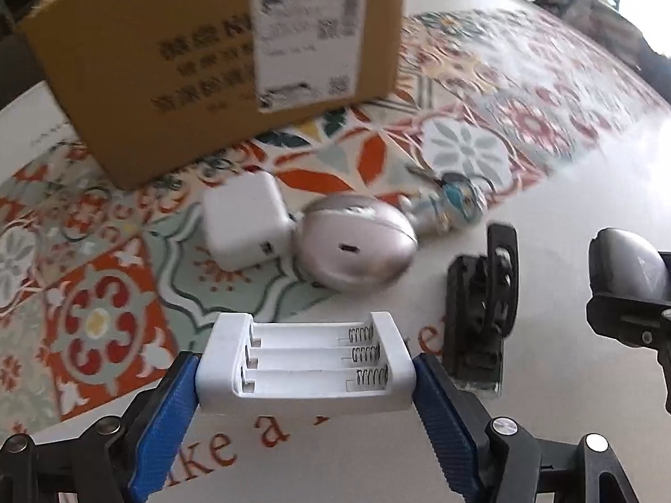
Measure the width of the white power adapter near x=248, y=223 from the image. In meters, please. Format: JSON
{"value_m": 0.045}
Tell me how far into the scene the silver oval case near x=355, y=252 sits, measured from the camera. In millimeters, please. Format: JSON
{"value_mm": 159}
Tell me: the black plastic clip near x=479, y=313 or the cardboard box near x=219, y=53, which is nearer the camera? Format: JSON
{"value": "black plastic clip"}
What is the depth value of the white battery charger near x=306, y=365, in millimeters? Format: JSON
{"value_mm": 122}
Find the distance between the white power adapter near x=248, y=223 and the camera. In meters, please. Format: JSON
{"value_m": 0.172}
